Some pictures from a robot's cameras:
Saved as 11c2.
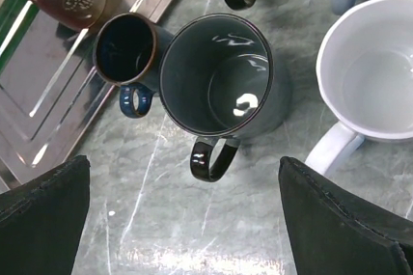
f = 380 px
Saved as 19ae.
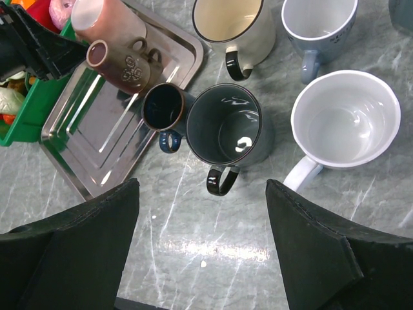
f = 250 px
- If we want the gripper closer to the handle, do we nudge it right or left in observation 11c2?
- right
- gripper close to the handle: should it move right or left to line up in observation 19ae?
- right
